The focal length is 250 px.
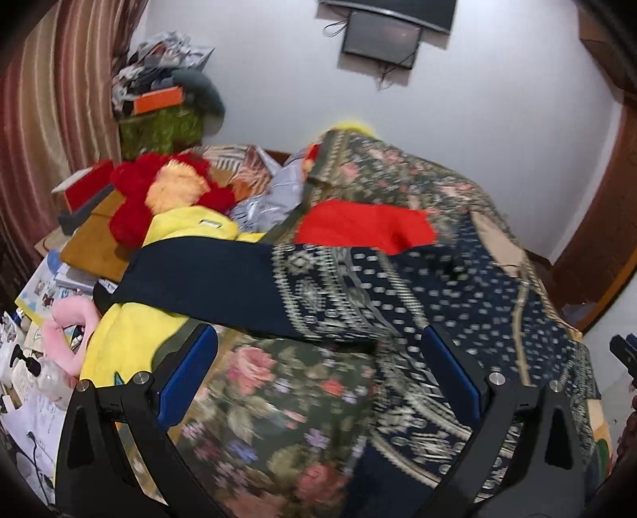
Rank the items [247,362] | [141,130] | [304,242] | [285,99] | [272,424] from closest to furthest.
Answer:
[272,424], [247,362], [304,242], [141,130], [285,99]

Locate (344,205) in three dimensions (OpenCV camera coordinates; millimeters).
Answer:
(52, -100, 473)

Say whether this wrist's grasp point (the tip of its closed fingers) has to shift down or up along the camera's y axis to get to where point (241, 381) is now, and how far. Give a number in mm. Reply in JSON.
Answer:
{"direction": "down", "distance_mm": 84}

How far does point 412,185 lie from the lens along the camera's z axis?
0.624m

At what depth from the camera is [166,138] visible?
1.042 meters

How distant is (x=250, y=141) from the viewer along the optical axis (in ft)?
4.749

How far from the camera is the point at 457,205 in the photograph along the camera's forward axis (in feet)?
1.992

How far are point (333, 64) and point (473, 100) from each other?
85.5 cm

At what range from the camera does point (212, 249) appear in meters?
0.313

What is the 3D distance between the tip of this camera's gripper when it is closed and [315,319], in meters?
0.165

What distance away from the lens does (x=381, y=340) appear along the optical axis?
0.920 feet

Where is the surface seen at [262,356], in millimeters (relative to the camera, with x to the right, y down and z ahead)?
(-59, 104, 236)

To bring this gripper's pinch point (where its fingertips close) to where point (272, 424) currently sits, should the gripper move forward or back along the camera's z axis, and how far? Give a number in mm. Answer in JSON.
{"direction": "forward", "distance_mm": 45}

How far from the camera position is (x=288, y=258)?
0.322 metres

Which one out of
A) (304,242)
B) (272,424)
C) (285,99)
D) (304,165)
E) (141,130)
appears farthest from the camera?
(285,99)

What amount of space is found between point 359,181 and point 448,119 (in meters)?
1.102

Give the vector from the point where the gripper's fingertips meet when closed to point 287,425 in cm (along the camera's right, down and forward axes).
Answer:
(-2.8, 11.6, 4.8)

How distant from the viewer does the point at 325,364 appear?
251 mm

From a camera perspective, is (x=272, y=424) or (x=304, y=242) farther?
(x=304, y=242)

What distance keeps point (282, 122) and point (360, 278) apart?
136.3 cm

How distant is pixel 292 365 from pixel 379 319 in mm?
132

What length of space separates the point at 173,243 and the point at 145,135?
3.988 ft

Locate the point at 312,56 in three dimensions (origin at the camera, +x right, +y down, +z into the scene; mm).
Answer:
(-34, -1137, 1044)

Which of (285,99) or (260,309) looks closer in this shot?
(260,309)

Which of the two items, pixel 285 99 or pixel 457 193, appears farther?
pixel 285 99

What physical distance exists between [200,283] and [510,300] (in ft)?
1.612

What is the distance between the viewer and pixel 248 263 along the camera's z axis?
0.317 m
